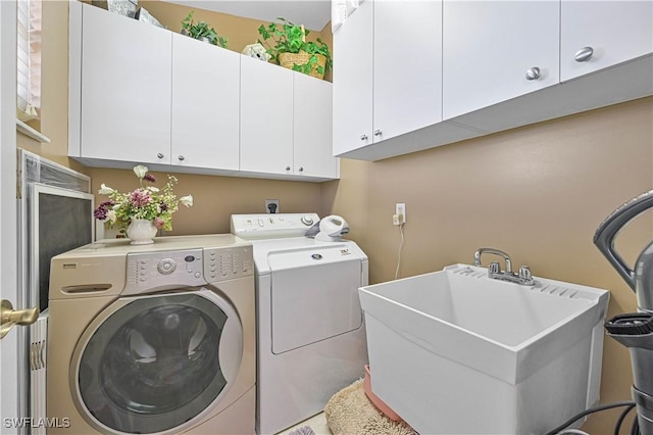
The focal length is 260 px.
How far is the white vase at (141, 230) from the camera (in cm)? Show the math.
Endpoints: (126, 231), (157, 231)
True span ≈ 16.2 cm
Apparent span = 157 − 126 = 31 px
Depth = focal length × true span ÷ apparent span = 260 × 16.2 ÷ 31 = 135.9 cm
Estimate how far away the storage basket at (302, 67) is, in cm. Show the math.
Endpoints: (278, 55), (326, 68)
True span ≈ 38.5 cm
Apparent span = √((326 − 278)² + (68 − 55)²) = 50 px
Depth = focal length × true span ÷ apparent span = 260 × 38.5 ÷ 50 = 200.2 cm
